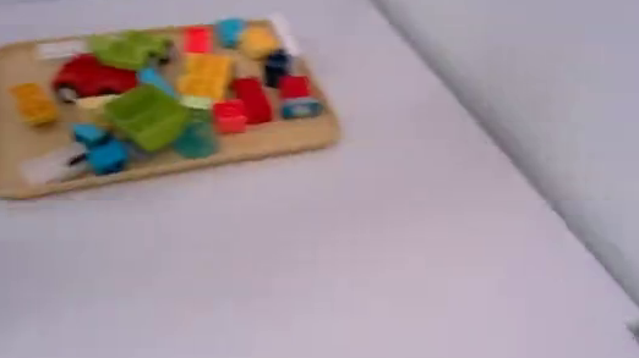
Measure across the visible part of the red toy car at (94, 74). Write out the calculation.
Actual size: about 7.9 cm
Endpoints: (52, 82), (125, 69)
Size in pixels = sqrt((125 - 52)^2 + (82 - 69)^2) = 74 px
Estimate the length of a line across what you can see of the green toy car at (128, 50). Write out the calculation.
Actual size: about 9.6 cm
Endpoints: (89, 50), (171, 50)
Size in pixels = 171 - 89 = 82 px
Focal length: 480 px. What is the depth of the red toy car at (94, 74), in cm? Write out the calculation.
Depth = focal length * actual size / size in pixels = 480 * 7.9 / 74 = 51.2 cm
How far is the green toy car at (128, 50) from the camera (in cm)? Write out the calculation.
Depth = focal length * actual size / size in pixels = 480 * 9.6 / 82 = 56.2 cm
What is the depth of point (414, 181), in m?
0.538
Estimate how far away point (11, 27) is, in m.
0.639
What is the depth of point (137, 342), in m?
0.392
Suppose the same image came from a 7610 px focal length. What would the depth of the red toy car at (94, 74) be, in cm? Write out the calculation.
Depth = focal length * actual size / size in pixels = 7610 * 7.9 / 74 = 812.4 cm
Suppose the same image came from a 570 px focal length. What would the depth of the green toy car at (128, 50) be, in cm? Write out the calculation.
Depth = focal length * actual size / size in pixels = 570 * 9.6 / 82 = 66.7 cm
